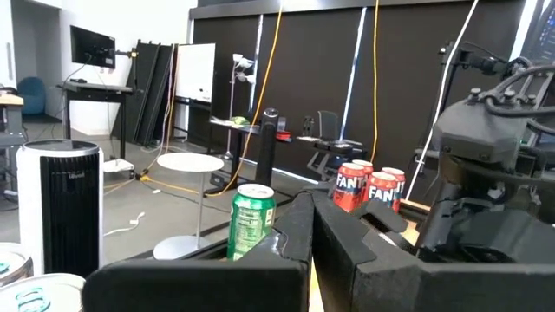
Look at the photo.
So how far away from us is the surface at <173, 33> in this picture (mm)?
4369 mm
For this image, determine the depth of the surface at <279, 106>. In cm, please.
354.0 cm
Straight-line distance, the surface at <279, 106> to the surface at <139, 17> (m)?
2.591 m
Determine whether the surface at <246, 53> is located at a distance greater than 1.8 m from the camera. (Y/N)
Y
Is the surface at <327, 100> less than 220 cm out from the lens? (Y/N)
N
